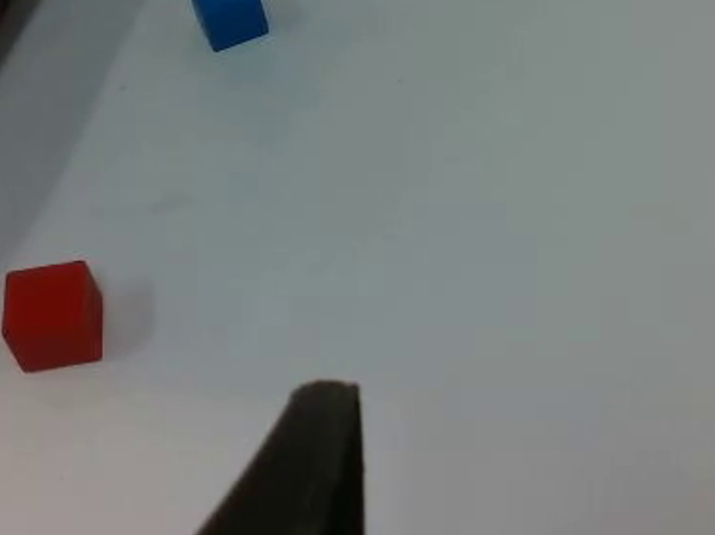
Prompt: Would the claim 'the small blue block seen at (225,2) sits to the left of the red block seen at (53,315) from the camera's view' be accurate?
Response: No.

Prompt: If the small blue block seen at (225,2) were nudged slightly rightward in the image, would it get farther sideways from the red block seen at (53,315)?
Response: Yes.

